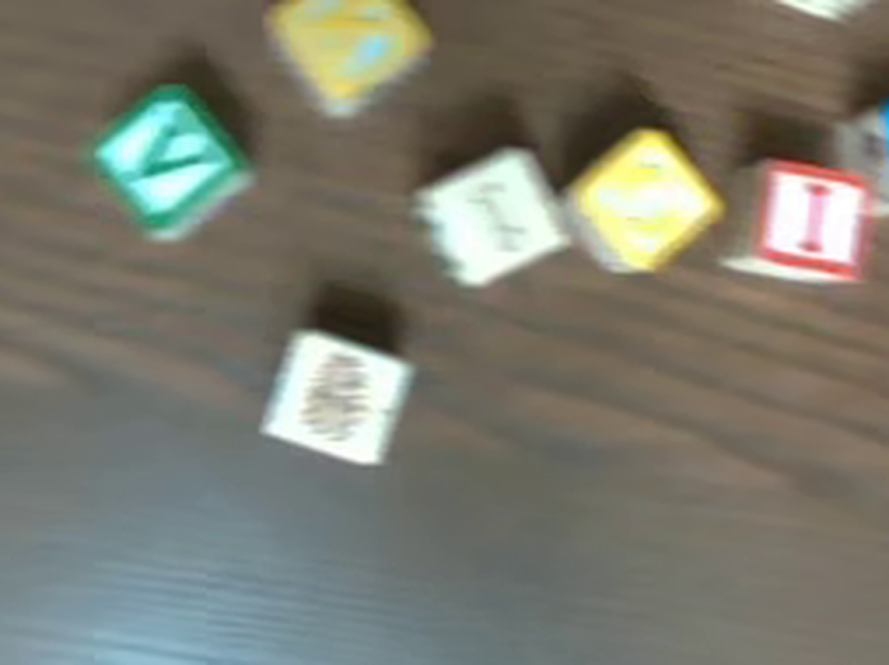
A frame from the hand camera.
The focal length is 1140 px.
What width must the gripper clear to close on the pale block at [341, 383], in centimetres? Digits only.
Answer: 3.4
